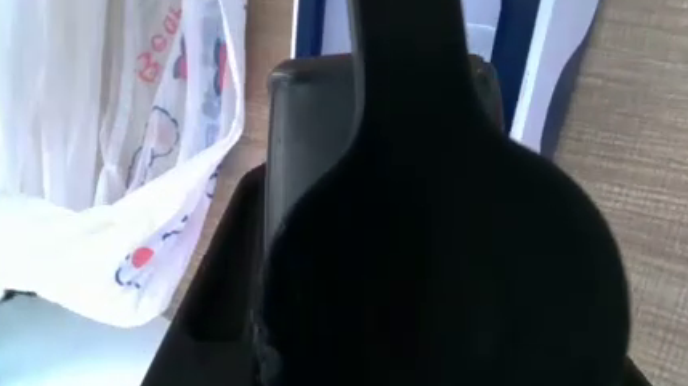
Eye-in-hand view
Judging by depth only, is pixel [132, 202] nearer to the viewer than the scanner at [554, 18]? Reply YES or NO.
NO

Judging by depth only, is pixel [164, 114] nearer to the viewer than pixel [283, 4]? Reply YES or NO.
NO

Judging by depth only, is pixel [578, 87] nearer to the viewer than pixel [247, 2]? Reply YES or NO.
YES

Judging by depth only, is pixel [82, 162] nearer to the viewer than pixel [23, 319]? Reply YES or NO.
YES

